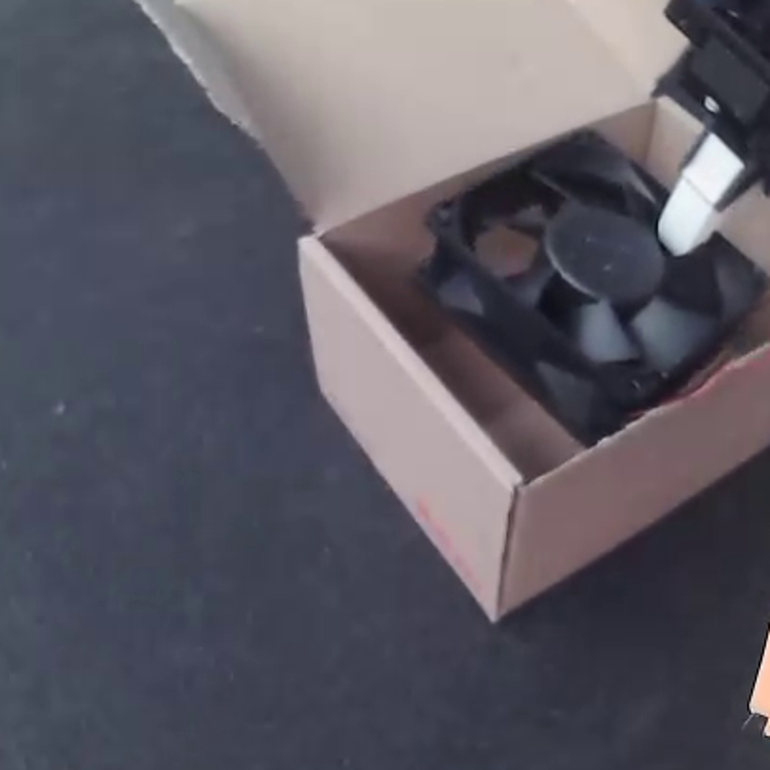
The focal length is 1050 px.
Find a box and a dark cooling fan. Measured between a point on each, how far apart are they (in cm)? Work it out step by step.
Box: at (385, 90), depth: about 38.4 cm
Dark cooling fan: at (549, 264), depth: about 35.7 cm
Difference in the image plane: about 9.3 cm
Depth difference = 38.4 - 35.7 = 2.7 cm
Total distance = sqrt(difference in the image plane^2 + depth difference^2) = sqrt(9.3^2 + 2.7^2) = 9.7 cm
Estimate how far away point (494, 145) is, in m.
0.383
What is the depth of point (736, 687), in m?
0.352
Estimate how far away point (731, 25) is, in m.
0.280
